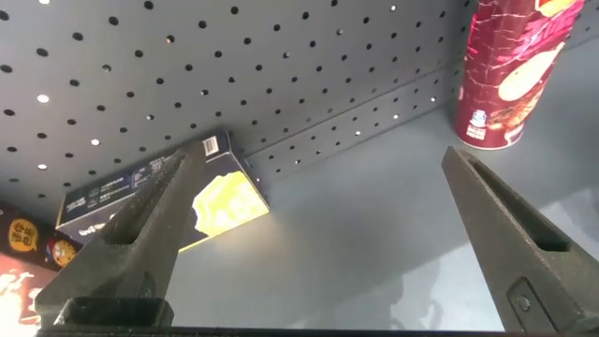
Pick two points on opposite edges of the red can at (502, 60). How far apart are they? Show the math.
Real size ~ 7.7 cm
Edges: (468, 45), (546, 81)
Size in pixels = sqrt((546 - 468)**2 + (81 - 45)**2) = 86 px
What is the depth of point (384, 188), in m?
0.328
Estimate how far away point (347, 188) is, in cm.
33.9
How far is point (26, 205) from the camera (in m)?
0.265
